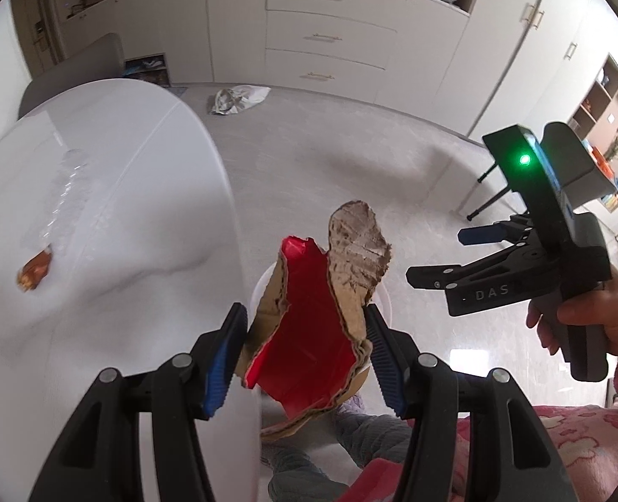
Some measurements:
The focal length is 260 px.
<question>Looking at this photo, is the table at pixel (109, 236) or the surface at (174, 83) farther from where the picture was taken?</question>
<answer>surface at (174, 83)</answer>
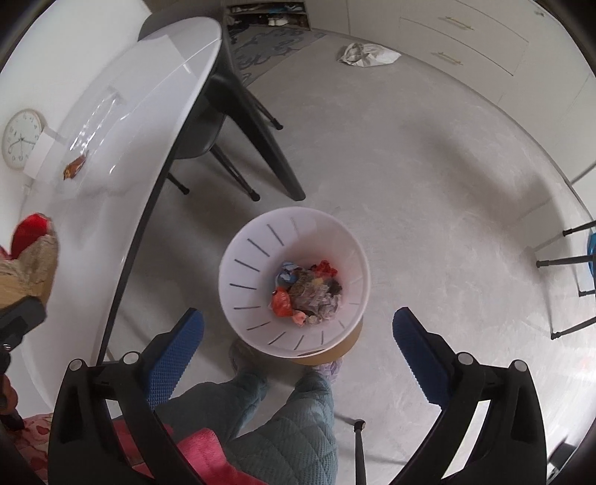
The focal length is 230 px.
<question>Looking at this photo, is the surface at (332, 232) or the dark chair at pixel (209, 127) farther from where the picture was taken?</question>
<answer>dark chair at pixel (209, 127)</answer>
